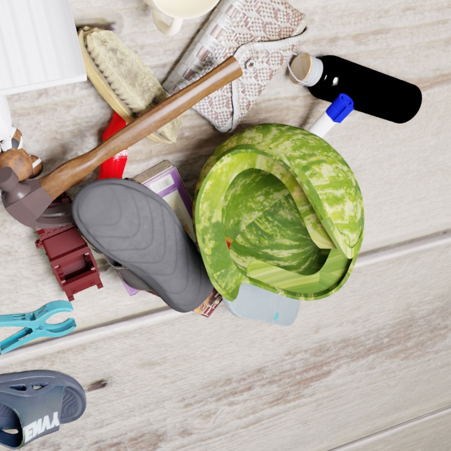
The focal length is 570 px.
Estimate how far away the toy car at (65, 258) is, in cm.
79.5
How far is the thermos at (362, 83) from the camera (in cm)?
81.8
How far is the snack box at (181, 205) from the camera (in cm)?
82.1
